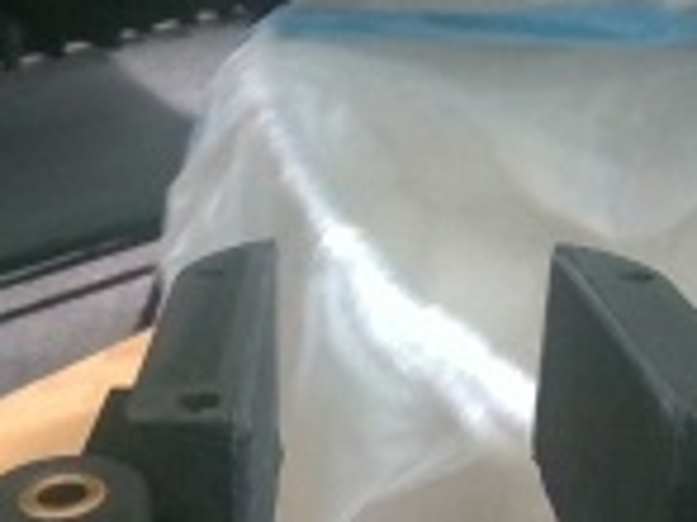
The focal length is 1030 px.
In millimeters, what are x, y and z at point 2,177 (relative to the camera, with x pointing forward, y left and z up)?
(996, 338, 80)

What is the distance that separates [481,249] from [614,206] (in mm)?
44

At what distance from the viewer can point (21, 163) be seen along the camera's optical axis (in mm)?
1023

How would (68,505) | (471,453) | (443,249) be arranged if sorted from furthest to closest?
(443,249), (471,453), (68,505)

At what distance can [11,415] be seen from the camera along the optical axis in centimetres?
49.0

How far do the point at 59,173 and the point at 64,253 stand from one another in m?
0.109

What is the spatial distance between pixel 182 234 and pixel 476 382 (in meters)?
0.111

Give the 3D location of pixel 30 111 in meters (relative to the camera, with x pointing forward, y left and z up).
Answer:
(1.132, 0.351, 0.164)

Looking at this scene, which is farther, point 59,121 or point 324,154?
point 59,121

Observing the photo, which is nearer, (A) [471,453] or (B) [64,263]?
(A) [471,453]

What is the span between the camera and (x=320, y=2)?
0.282 m

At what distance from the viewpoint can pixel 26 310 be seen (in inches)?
58.52

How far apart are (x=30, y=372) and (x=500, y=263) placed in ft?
3.958

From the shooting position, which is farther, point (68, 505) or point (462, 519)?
point (462, 519)

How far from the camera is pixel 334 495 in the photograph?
168 millimetres

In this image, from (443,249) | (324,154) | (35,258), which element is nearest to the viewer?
(324,154)

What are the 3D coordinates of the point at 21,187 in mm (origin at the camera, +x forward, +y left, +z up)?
(986, 316, 70)

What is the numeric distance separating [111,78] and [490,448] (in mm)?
1139

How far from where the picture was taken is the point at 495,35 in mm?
287

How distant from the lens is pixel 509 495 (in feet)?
0.504

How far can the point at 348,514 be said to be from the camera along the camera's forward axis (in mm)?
167

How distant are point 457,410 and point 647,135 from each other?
18.5 centimetres

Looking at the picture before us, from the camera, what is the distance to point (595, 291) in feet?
0.317
